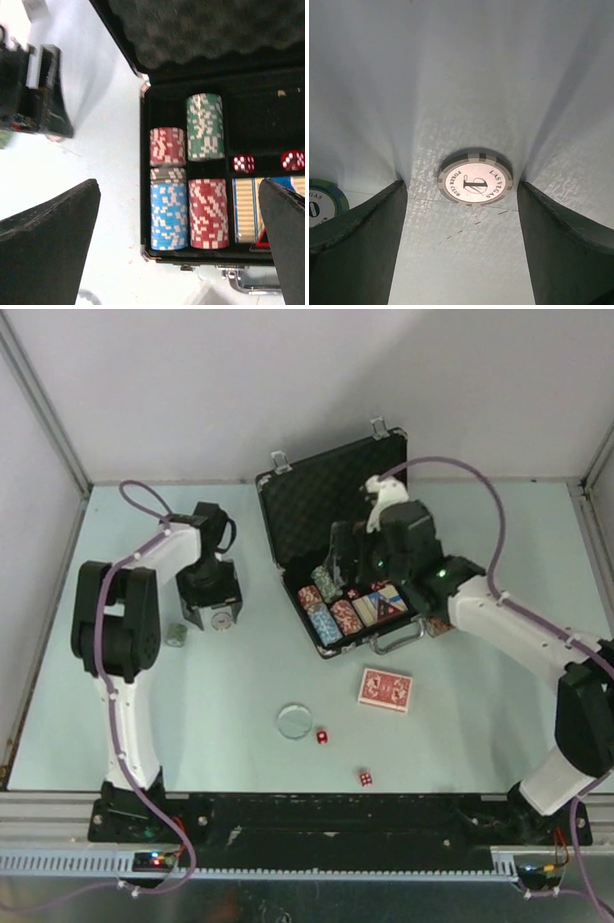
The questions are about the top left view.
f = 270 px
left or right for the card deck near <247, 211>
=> Right.
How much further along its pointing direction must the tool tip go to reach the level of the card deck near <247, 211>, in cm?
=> 5.1cm.
